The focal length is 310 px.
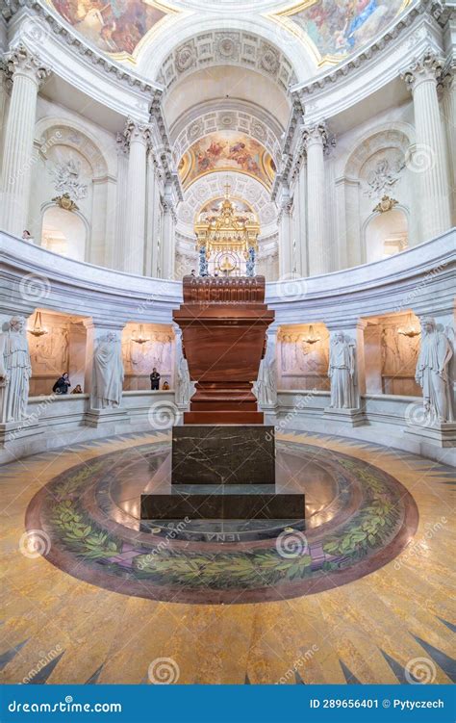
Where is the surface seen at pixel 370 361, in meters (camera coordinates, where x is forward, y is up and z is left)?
(9.97, 0.00, -4.56)

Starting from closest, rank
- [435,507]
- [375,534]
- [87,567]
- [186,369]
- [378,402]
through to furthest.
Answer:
[87,567], [375,534], [435,507], [378,402], [186,369]

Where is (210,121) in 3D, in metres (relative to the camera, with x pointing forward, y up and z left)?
(20.70, 15.89, 1.18)

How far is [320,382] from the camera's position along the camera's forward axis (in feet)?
35.8

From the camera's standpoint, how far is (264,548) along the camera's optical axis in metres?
2.79

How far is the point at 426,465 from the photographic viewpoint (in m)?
5.53

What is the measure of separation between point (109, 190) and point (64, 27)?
16.2ft

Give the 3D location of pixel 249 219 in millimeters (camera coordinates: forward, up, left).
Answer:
(25422, 11600, -1763)

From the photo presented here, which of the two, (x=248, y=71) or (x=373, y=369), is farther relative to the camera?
(x=248, y=71)

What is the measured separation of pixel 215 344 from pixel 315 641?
2.73 metres

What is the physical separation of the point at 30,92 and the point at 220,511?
13960 millimetres

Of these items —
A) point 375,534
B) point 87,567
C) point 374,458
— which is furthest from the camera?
point 374,458

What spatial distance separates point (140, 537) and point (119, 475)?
2.10 meters

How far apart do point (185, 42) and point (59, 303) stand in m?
15.1

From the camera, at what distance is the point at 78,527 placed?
3201mm

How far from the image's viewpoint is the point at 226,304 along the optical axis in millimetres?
3701

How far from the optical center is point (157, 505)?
10.8 ft

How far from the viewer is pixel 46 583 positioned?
7.79ft

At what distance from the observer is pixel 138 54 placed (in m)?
13.7

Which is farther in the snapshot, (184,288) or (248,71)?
(248,71)

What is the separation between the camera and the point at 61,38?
10.9 m

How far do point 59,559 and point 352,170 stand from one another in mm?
16512
